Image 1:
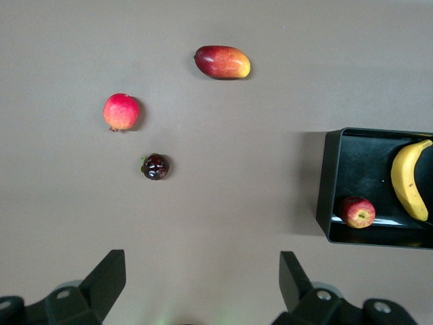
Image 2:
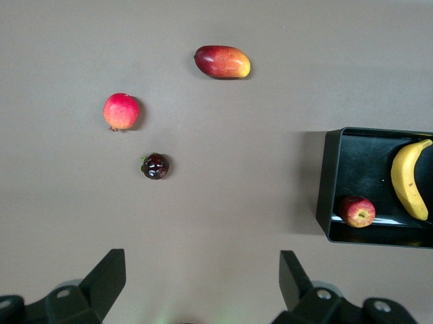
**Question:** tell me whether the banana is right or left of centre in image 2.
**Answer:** Right

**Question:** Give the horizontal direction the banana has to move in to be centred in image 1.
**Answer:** Left

